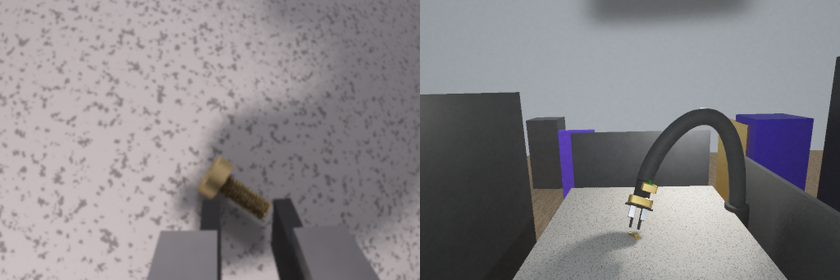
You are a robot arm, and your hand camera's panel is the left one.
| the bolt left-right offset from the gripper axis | Left 0.005 m. |
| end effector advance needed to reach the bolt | 0.017 m. |
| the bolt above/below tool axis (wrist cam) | Up 0.007 m. |
